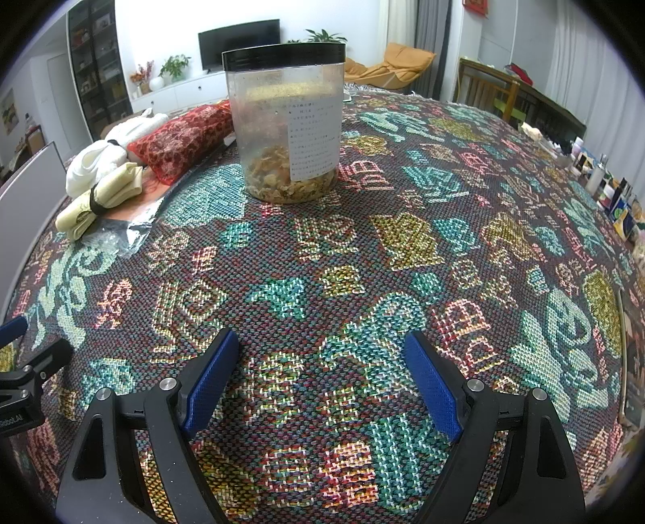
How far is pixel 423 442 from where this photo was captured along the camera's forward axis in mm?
88

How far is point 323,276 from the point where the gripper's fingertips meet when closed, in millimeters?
36

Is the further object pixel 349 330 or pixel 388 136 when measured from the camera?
pixel 388 136

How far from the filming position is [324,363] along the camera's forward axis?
4.56 inches

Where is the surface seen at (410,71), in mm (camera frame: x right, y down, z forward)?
(764, -1627, 1501)

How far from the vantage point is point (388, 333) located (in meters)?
0.125

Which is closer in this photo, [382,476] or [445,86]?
[382,476]

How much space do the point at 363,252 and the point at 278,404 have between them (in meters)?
0.105

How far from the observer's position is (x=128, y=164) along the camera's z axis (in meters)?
0.167

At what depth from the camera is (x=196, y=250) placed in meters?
0.163

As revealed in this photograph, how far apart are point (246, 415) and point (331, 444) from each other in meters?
0.041

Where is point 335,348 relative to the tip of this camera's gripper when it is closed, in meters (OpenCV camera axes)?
(0.007, 0.005, -0.008)

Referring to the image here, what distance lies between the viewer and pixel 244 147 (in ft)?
0.535

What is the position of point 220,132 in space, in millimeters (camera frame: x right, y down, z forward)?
(-106, -146, 227)

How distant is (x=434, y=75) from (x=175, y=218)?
2.692 metres

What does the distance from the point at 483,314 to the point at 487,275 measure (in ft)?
0.112

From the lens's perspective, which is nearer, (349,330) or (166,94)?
(349,330)

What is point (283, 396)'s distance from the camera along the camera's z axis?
0.345ft

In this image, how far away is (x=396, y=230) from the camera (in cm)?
17.2

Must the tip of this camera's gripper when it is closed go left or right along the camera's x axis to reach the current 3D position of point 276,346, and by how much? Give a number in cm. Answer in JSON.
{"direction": "left", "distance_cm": 2.3}

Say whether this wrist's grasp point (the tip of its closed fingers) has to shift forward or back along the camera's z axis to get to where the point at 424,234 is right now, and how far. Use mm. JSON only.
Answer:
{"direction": "forward", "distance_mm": 41}

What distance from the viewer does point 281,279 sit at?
5.79 inches

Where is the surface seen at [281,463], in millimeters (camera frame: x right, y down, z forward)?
(-17, 87, 85)

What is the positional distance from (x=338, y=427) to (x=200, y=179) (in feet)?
0.786

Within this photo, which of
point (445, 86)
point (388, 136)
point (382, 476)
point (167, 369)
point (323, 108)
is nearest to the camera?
point (382, 476)

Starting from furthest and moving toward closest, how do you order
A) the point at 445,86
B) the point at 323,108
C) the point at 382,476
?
the point at 445,86, the point at 323,108, the point at 382,476
